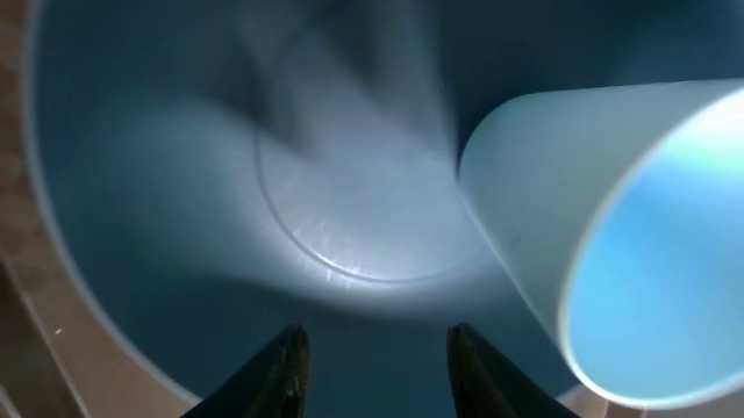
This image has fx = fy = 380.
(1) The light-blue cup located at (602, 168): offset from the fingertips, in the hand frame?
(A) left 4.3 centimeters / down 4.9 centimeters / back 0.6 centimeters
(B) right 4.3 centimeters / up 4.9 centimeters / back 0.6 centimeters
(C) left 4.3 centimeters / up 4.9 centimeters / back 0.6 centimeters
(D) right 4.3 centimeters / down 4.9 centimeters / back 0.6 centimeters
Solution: B
